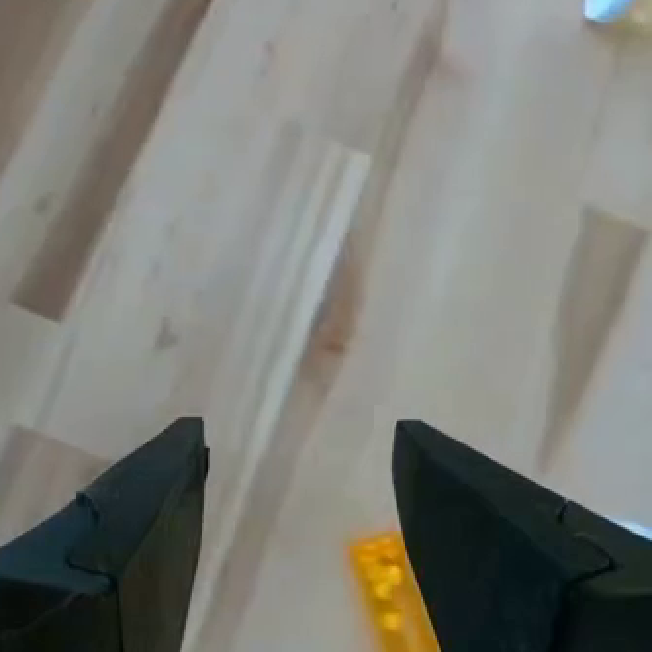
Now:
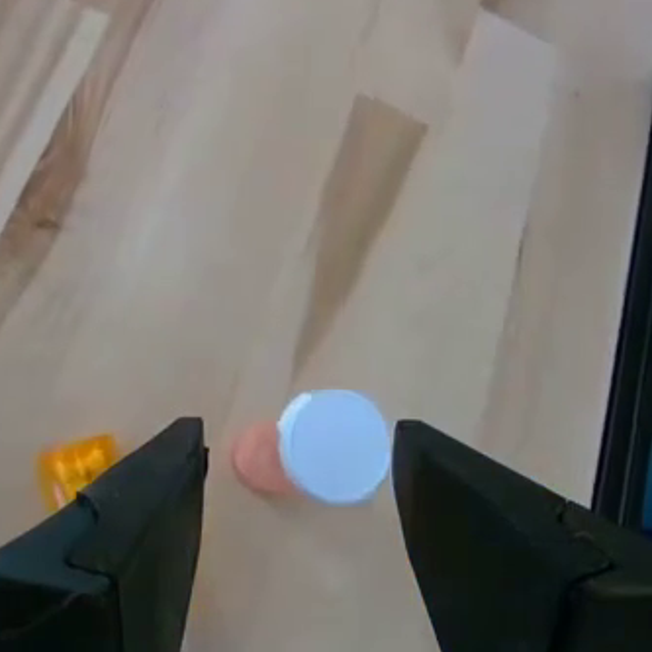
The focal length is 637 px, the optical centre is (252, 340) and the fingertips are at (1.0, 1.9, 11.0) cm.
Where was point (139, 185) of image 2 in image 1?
[405, 307]
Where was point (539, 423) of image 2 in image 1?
out of view
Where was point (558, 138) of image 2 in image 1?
out of view
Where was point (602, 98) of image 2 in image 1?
out of view
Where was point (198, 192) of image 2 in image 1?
[453, 311]
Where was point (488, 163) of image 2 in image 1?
out of view
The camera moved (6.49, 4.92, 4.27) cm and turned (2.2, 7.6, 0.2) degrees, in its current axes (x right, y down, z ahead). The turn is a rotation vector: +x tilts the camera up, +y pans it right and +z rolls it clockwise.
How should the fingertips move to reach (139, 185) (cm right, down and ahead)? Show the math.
Same point in image 1: (405, 307)
Lens distortion: small
With the camera's turn undone = (405, 307) rotated by (-2.2, -7.6, -0.2) degrees = (318, 332)
Shift in x = 318 − 139 = 179 px
Pixels from centre = 318 − 252 = 66 px
Depth = (focal length × move right − pixels from centre × move ahead) ÷ shift = (637 × 6.49 − 66 × 4.27) ÷ 179 = (4134.13 − 281.82) ÷ 179 = 3852.31 ÷ 179 = 21.5 cm
Right of the camera = (x − centre x) × depth ÷ focal length = (139 − 252) × 21.5 ÷ 637 = -3.8 cm
Down from the camera = (y − centre y) × depth ÷ focal length = (185 − 340) × 21.5 ÷ 637 = -5.2 cm
Offset = (right, down, depth) − fingertips = (-3.8, -5.2, 21.5) − (1.0, 1.9, 11.0) = (-4.8, -7.1, 10.5) cm
Would closing now pinch that exact spot? no
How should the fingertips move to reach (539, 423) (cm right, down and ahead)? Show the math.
Same point in image 1: out of view, so can't triangulate
Depth by eye ≈ 23.7 cm
Right of the camera = (x − centre x) × depth ÷ focal length = (539 − 252) × 23.7 ÷ 637 = 10.7 cm
Down from the camera = (y − centre y) × depth ÷ focal length = (423 − 340) × 23.7 ÷ 637 = 3.1 cm
Offset = (right, down, depth) − fingertips = (10.7, 3.1, 23.7) − (1.0, 1.9, 11.0) = (9.7, 1.2, 12.7) cm
Would closing now pinch that exact spot? no
